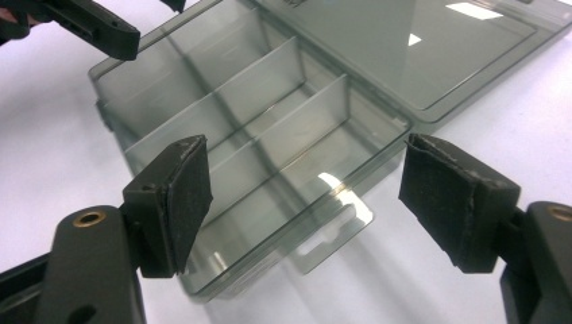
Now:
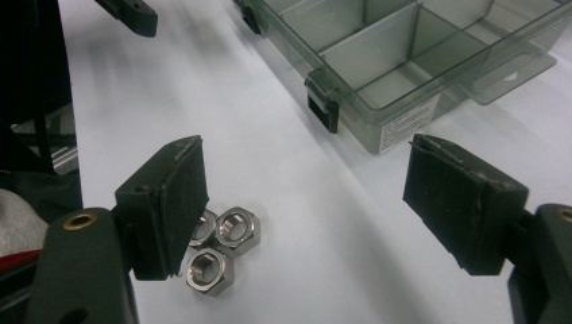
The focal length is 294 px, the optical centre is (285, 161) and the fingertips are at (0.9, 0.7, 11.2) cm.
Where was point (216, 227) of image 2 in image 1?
out of view
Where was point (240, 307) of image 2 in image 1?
out of view
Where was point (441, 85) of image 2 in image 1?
[270, 247]
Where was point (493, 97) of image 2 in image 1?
[311, 265]
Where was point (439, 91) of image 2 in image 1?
[269, 251]
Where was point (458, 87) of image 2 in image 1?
[283, 247]
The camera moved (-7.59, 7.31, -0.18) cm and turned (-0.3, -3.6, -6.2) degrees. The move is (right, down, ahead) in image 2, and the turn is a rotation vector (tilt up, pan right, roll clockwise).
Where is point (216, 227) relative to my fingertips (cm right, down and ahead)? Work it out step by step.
In image 1: out of view, so can't triangulate
Depth by eye ≈ 15.1 cm
Right of the camera = (x − centre x) × depth ÷ focal length = (216 − 285) × 15.1 ÷ 294 = -3.5 cm
Down from the camera = (y − centre y) × depth ÷ focal length = (227 − 161) × 15.1 ÷ 294 = 3.4 cm
Offset = (right, down, depth) − fingertips = (-3.5, 3.4, 15.1) − (0.9, 0.7, 11.2) = (-4.4, 2.7, 3.9) cm
Between the fingers? no
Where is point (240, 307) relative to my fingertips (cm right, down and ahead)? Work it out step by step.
In image 1: out of view, so can't triangulate
Depth by eye ≈ 14.0 cm
Right of the camera = (x − centre x) × depth ÷ focal length = (240 − 285) × 14.0 ÷ 294 = -2.1 cm
Down from the camera = (y − centre y) × depth ÷ focal length = (307 − 161) × 14.0 ÷ 294 = 7.0 cm
Offset = (right, down, depth) − fingertips = (-2.1, 7.0, 14.0) − (0.9, 0.7, 11.2) = (-3.0, 6.3, 2.8) cm
Between the fingers? no
